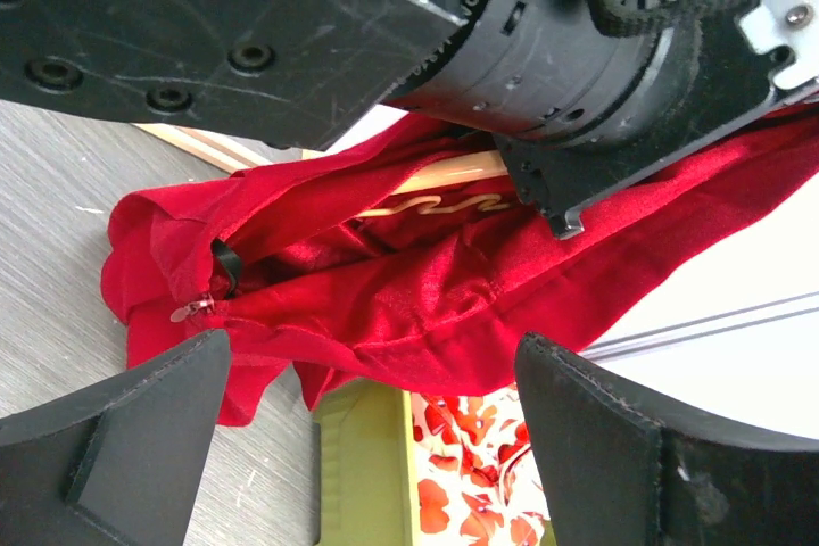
Prompt: Where does the dark red cloth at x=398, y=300 sit laterally compared with the fingertips? A rough figure will do.
Response: 14 mm to the right.

Prompt: In the direction the gripper is pointing, how far off is the dark red cloth? A rough figure will do.
Response: Roughly 66 mm.

